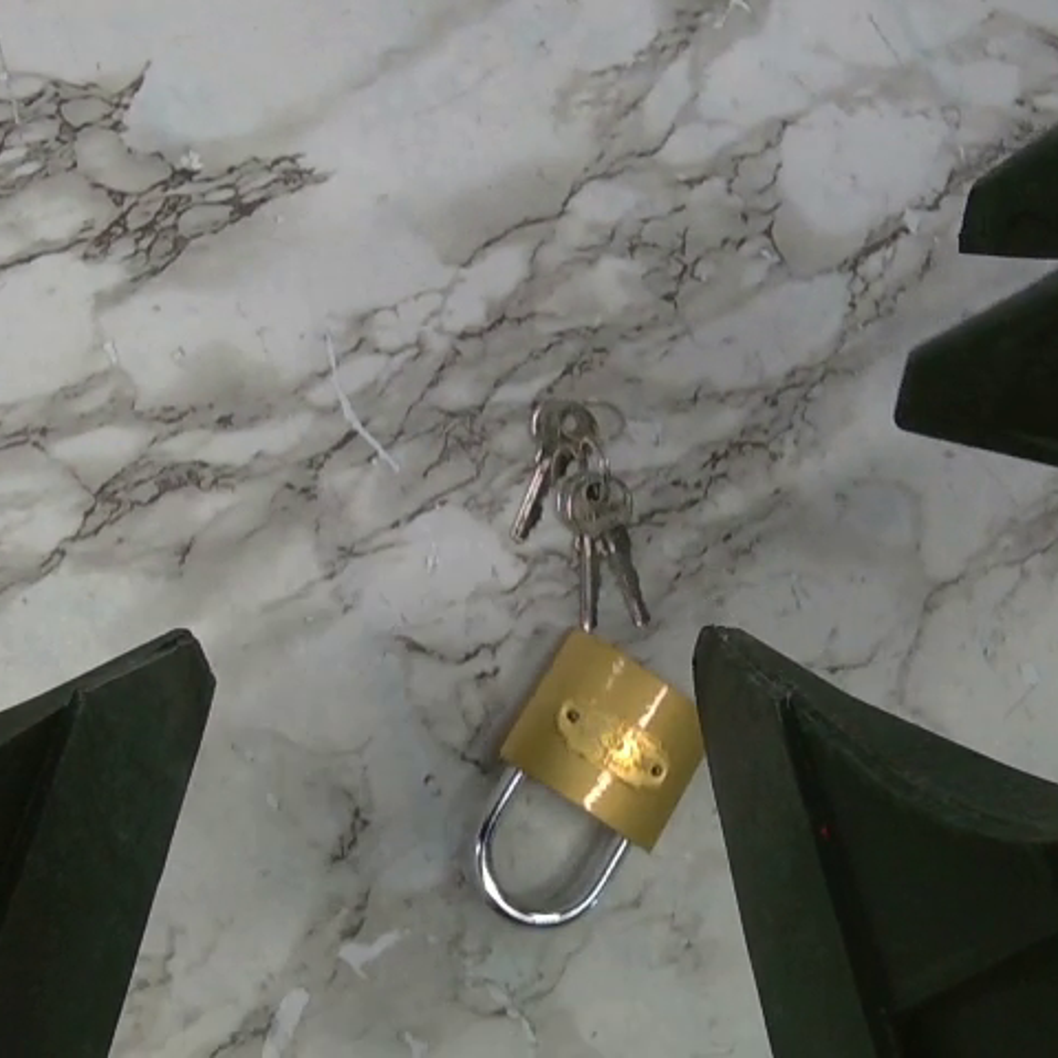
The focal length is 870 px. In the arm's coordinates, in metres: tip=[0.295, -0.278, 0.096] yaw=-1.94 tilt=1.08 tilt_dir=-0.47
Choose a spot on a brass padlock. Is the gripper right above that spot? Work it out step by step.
Brass padlock: at (607, 737)
Going straight down, the gripper lands at: (405, 670)
Gap right in the picture ≈ 0.050 m
Gap up in the picture ≈ -0.017 m
Picture right, in the arm's axes = (cos(yaw), sin(yaw)) = (cos(-1.94), sin(-1.94)) = (-0.361, -0.933)
Picture up, in the arm's axes = (-sin(yaw), cos(yaw)) = (0.933, -0.361)
Move = gap right × picture right + gap up × picture up = 0.050 × (-0.361, -0.933) + (-0.017) × (0.933, -0.361) = (-0.034, -0.041) m
Goal = tip + move = (0.295, -0.278) + (-0.034, -0.041) = (0.261, -0.319) m
Length of the move = √((-0.034)² + (-0.041)²) = 0.053 m
Lined up (within 0.02 m)? 0.053 ≥ 0.02, so no
